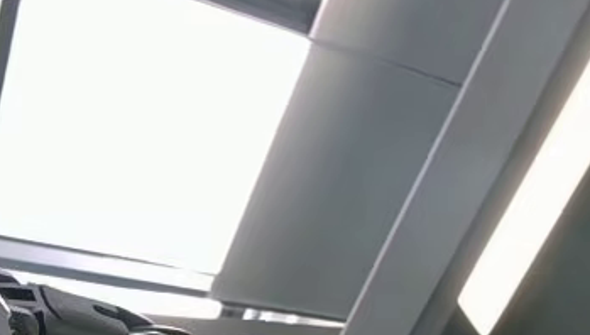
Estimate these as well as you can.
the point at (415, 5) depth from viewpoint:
1.82 metres.
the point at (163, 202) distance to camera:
2.11 metres.
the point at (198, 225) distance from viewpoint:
2.16 metres.
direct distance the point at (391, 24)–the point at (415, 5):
0.07 metres.
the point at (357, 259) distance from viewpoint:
2.05 metres.
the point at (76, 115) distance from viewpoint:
1.98 metres.
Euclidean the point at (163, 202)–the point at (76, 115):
0.34 metres.
